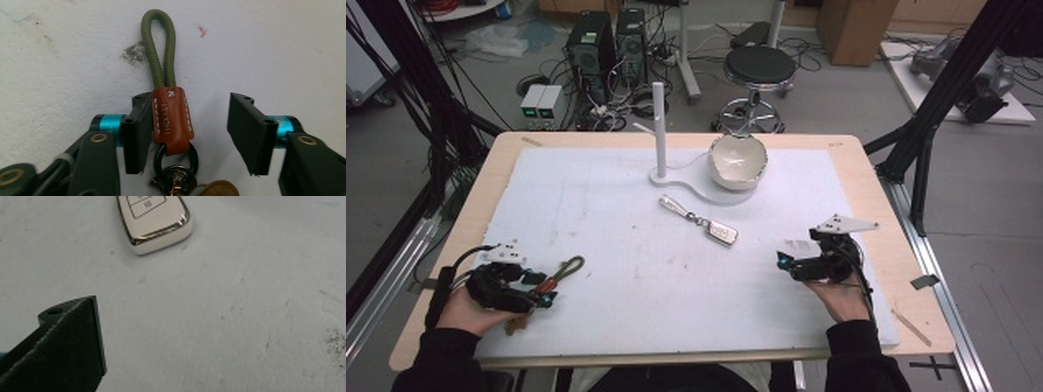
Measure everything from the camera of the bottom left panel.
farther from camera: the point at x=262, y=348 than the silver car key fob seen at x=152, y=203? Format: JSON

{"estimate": false}

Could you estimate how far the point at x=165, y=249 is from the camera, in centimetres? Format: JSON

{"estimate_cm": 21.0}

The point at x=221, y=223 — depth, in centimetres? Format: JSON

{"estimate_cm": 21.4}

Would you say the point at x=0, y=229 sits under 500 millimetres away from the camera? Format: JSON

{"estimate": true}

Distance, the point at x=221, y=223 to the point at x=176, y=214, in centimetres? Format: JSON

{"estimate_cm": 3.1}

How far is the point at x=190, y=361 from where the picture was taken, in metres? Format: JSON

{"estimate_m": 0.163}

